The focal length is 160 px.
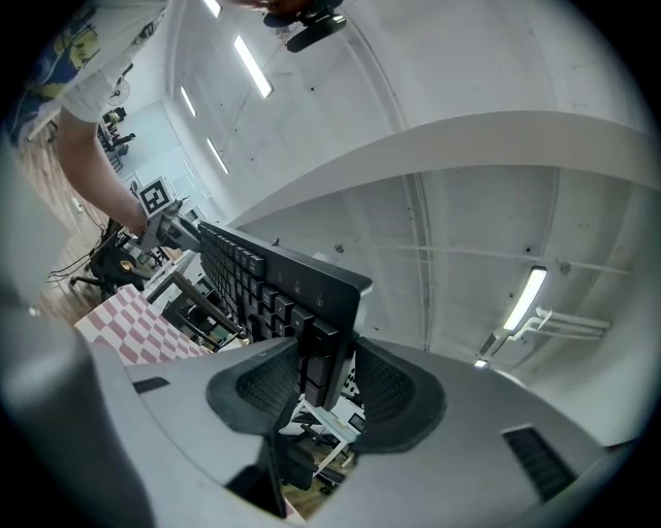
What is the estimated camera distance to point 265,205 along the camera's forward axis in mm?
2020

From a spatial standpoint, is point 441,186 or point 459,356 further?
point 459,356

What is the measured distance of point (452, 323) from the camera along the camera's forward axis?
2.994 meters

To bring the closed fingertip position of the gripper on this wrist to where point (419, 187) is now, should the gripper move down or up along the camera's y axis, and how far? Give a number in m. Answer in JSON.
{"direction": "up", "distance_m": 1.025}

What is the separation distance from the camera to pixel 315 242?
4474 millimetres

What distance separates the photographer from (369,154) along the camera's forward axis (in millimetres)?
780

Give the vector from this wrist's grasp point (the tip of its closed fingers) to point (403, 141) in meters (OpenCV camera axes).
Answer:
(0.388, -0.656, 0.515)

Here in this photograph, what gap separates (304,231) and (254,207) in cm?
217.8

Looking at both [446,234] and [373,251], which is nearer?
[446,234]

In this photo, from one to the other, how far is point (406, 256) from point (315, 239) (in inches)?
97.70

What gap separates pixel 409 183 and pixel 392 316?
389.0cm

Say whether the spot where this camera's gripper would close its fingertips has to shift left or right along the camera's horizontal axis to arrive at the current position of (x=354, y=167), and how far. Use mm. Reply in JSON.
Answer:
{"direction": "right", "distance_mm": 183}

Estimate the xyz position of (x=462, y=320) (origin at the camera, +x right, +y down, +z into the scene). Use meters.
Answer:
(3.019, 1.295, 2.742)

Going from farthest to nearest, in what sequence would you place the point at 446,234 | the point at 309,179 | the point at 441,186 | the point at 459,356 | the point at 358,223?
the point at 459,356 > the point at 358,223 > the point at 446,234 > the point at 441,186 > the point at 309,179

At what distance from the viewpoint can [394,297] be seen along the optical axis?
384.9cm

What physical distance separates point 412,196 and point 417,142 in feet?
5.034

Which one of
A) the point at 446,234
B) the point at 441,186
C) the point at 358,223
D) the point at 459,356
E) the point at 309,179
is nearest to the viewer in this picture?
the point at 309,179

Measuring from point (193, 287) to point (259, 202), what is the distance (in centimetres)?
153.3

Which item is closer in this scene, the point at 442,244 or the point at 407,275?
the point at 442,244

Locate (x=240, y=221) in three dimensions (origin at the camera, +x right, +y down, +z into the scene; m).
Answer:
(-2.052, -0.977, 3.368)

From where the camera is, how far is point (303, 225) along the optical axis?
426.9 centimetres

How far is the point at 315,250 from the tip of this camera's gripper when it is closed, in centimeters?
466.2

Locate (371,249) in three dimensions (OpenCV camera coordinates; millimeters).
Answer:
(941, -285, 3248)

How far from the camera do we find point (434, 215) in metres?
1.885

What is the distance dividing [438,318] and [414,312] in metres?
0.622

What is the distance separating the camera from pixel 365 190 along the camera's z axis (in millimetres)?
2399

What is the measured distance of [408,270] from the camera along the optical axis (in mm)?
2955
